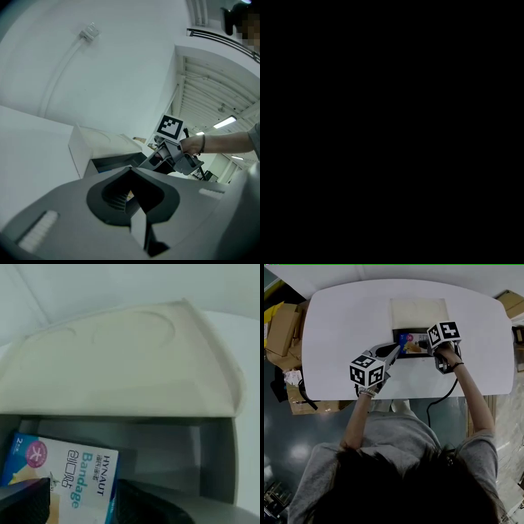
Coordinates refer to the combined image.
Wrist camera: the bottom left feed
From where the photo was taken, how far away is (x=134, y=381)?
0.10m

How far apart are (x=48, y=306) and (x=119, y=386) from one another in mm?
443

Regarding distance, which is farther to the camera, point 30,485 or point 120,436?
point 120,436

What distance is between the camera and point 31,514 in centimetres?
4.3

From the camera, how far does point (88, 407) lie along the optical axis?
8.9cm

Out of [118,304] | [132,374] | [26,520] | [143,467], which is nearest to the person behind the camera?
[26,520]

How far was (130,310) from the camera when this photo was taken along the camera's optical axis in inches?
6.10

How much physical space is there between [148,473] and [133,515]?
0.178ft

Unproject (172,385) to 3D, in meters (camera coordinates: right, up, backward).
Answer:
(0.027, 0.006, -0.092)

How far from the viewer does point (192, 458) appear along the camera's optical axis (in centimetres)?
12.2

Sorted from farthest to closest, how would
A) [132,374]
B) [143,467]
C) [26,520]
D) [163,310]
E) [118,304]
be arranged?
[118,304] > [163,310] > [143,467] > [132,374] > [26,520]

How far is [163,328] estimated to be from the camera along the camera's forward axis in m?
0.13

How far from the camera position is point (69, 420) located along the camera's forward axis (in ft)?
0.50

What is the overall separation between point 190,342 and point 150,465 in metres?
0.11

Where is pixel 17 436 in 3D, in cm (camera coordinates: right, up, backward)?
(-13.4, -5.0, -12.0)

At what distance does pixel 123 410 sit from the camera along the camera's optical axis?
0.09m

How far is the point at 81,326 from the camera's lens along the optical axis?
15.1 centimetres

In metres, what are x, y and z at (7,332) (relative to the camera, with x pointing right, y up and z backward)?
(-0.439, 0.265, -0.364)

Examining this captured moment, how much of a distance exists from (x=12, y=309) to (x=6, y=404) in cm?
45.1

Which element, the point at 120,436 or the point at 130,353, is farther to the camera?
the point at 120,436

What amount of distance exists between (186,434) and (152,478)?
0.06 meters

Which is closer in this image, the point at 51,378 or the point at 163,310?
the point at 51,378

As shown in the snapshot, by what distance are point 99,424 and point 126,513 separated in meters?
0.10
